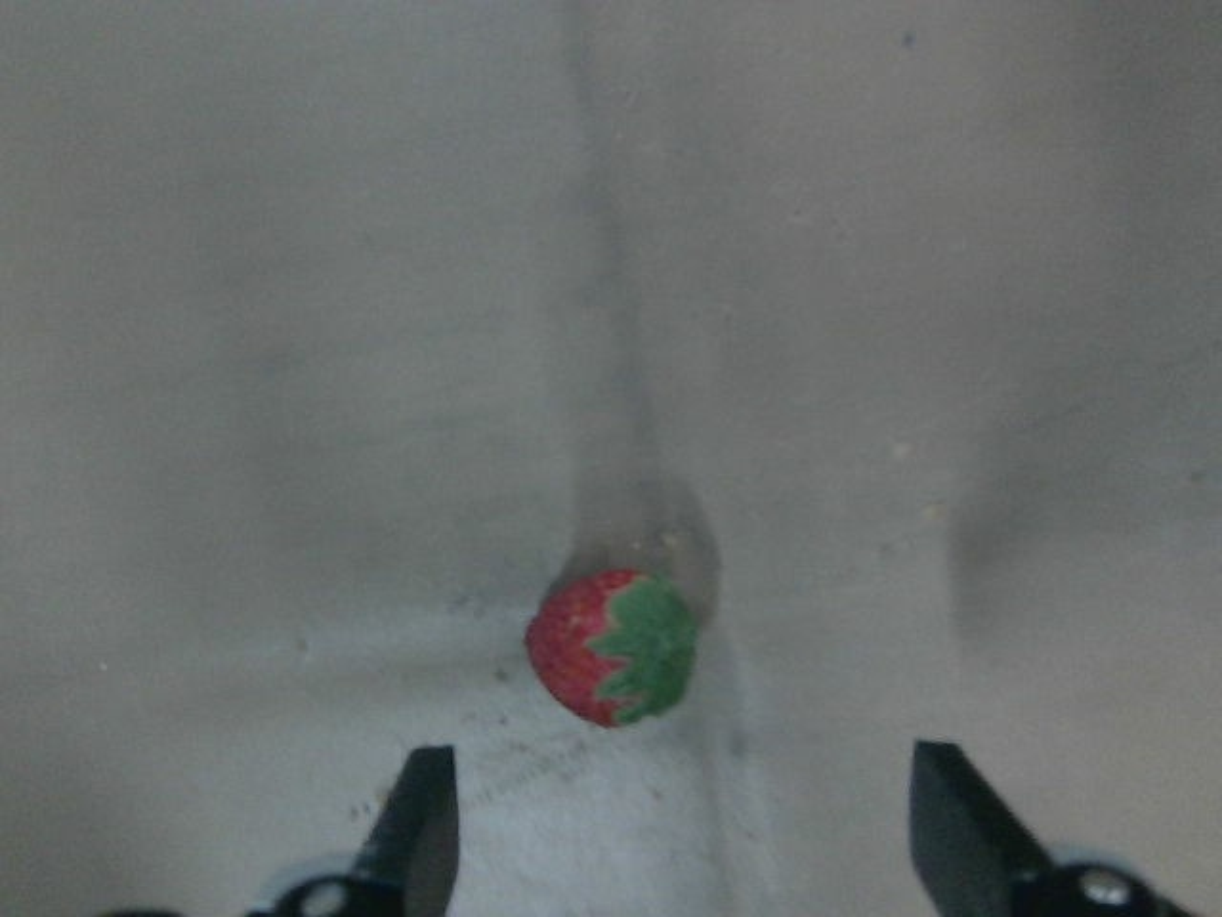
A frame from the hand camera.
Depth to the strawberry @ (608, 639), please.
about 0.177 meters
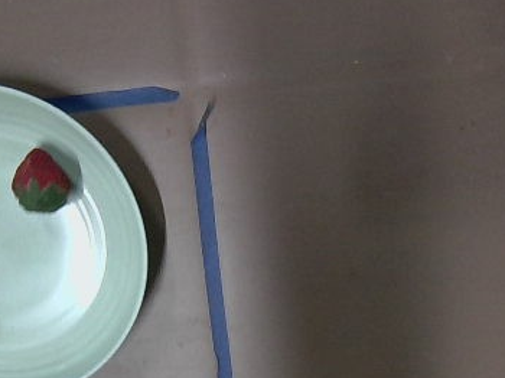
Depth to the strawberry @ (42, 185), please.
about 0.396 meters
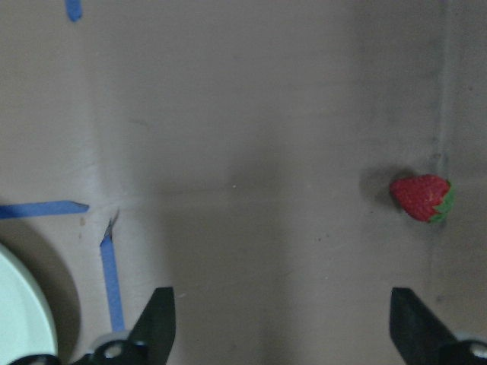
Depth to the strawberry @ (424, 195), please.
about 0.255 meters
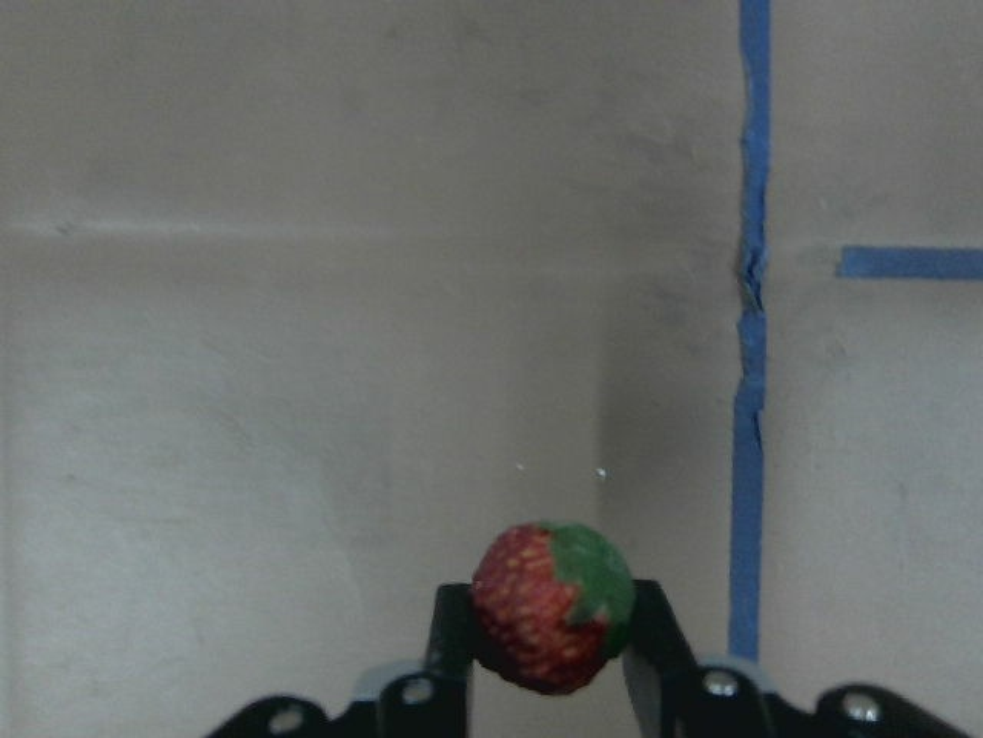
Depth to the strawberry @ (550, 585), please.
about 0.136 meters
